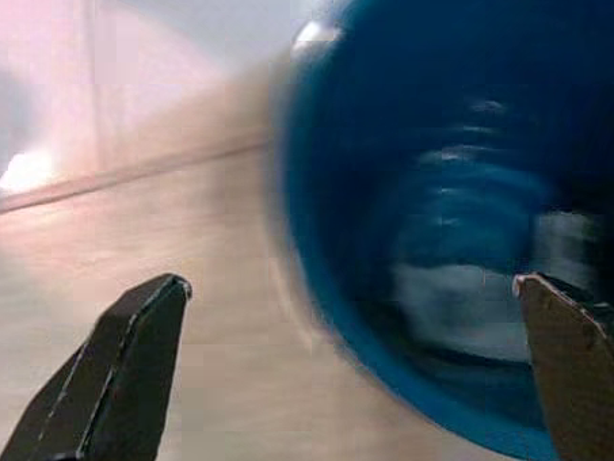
(1) is the spot at pixel (76, 393) behind the spot at pixel (316, 289) depth-wise
A. Yes B. No
Solution: B. No
(2) is the spot at pixel (145, 237) behind the spot at pixel (428, 403) depth-wise
A. Yes B. No
Solution: A. Yes
(3) is the spot at pixel (250, 347) behind the spot at pixel (69, 202) depth-wise
A. No B. Yes
Solution: A. No
(4) What's the as-the-crow-flies distance from the spot at pixel (76, 393) to the spot at pixel (316, 289)?
A. 10.0 centimeters B. 33.4 centimeters C. 18.3 centimeters D. 60.9 centimeters
Solution: C. 18.3 centimeters
(5) Estimate depth: the spot at pixel (254, 335).
A. 28.5 centimeters B. 57.6 centimeters
Solution: B. 57.6 centimeters
(6) How far are the spot at pixel (69, 202) and the spot at pixel (250, 347) from each other?
A. 11.6 centimeters B. 45.9 centimeters C. 29.0 centimeters D. 18.3 centimeters
Solution: C. 29.0 centimeters
